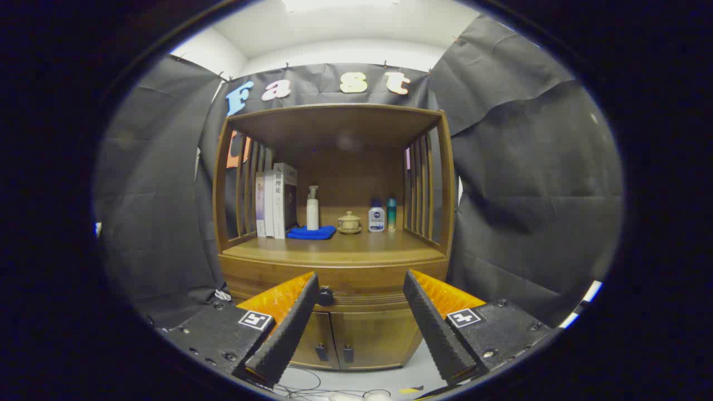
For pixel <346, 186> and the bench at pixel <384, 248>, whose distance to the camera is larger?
pixel <346, 186>
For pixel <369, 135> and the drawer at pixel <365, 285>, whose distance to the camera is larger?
pixel <369, 135>
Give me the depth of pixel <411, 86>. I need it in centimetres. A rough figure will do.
111 centimetres
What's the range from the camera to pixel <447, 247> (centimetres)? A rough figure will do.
36 centimetres
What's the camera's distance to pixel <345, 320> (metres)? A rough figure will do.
0.34 metres
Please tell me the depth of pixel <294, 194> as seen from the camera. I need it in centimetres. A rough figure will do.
67 centimetres
